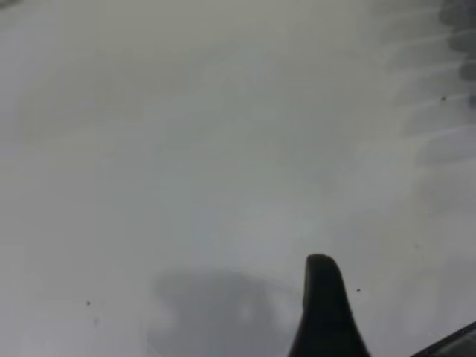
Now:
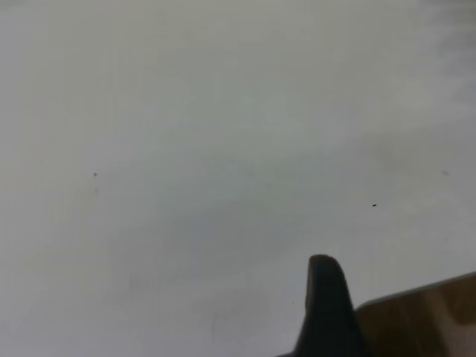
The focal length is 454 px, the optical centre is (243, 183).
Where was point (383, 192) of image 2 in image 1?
[361, 278]
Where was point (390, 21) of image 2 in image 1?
[345, 80]
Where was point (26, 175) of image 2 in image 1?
[17, 323]
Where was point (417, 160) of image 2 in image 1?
[387, 239]
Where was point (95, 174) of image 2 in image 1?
[87, 309]
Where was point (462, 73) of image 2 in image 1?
[418, 135]
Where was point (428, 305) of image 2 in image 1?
out of view
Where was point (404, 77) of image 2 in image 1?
[365, 148]
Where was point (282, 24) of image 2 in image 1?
[238, 97]
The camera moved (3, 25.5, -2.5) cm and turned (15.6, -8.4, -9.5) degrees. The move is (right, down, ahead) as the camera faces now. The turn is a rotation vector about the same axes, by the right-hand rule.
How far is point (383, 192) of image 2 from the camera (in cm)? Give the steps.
In image 1: (361, 278)
Lens distortion: small
Corrected for the turn = (361, 278) rotated by (-15.6, 8.4, 9.5) degrees = (422, 456)
Disparity in y = 456 - 192 = 264 px
Pixels from centre = 456 - 183 = 273 px
Depth = (focal length * move down - pixels from centre * move ahead) / disparity = (454 * 25.5 - 273 * (-2.5)) / 264 = (11577 - (-682.5)) / 264 = 12259.5 / 264 = 46.4 cm
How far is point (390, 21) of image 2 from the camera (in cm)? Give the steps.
In image 1: (345, 80)
Lens distortion: small
Corrected for the turn = (345, 80) rotated by (-15.6, 8.4, 9.5) degrees = (421, 227)
Disparity in y = 227 - 21 = 206 px
Pixels from centre = 227 - 183 = 44 px
Depth = (focal length * move down - pixels from centre * move ahead) / disparity = (454 * 25.5 - 44 * (-2.5)) / 206 = (11577 - (-110)) / 206 = 11687 / 206 = 56.7 cm
